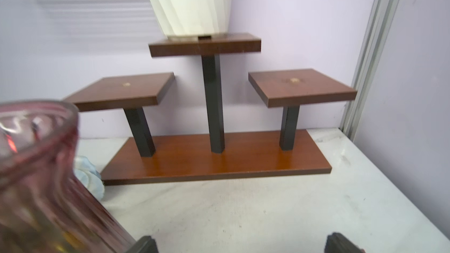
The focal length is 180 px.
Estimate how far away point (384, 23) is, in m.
0.371
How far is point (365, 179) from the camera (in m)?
0.361
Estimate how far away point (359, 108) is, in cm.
46.7
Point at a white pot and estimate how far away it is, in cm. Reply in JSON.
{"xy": [191, 8], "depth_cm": 23.8}
